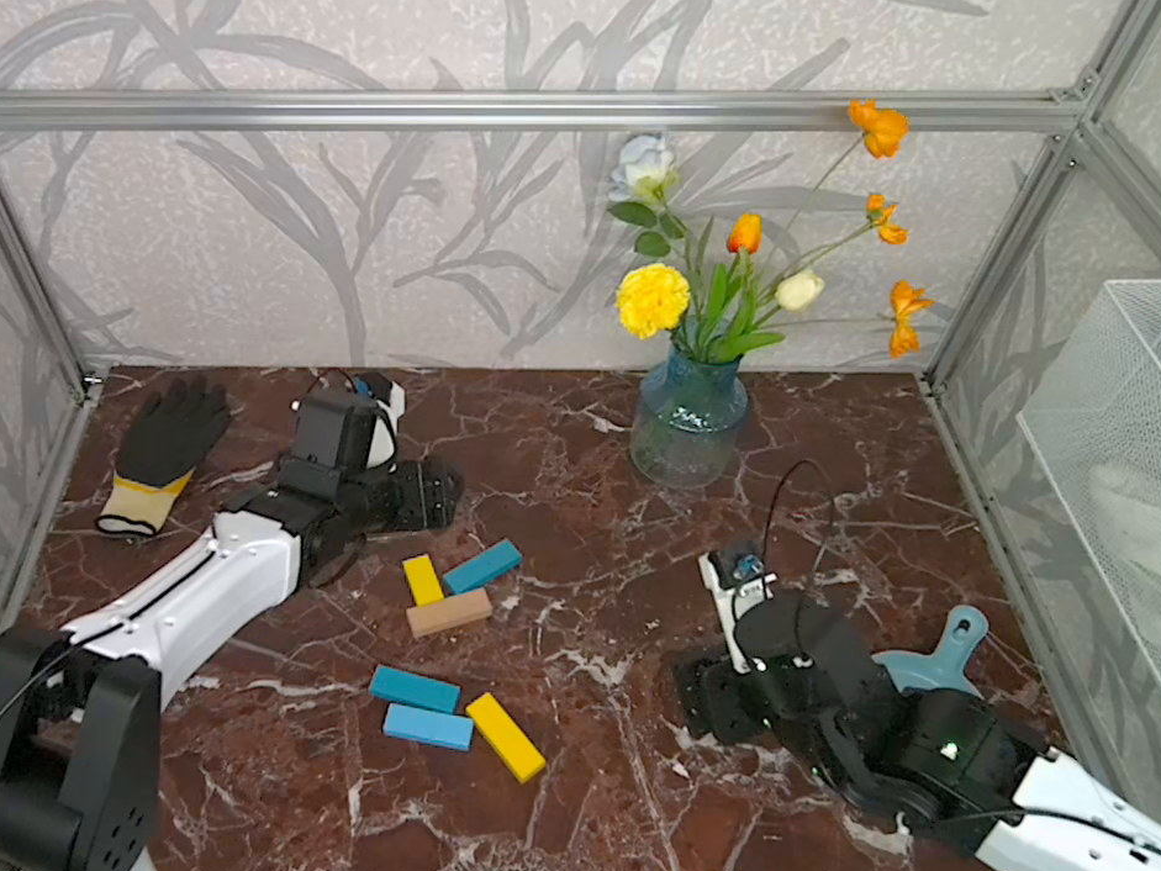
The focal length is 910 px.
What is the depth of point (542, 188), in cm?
106.1
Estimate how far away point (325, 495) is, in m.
0.714
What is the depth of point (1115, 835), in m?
0.473
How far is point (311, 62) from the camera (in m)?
0.941
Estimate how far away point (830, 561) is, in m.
1.051
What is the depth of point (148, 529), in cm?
106.2
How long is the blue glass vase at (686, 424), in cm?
18.7
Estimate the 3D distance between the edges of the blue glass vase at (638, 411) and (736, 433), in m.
0.112
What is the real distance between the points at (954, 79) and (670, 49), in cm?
30.6
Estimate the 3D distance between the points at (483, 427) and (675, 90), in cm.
46.1
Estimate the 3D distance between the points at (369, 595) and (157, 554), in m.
0.253
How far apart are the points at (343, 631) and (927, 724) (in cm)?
61.2
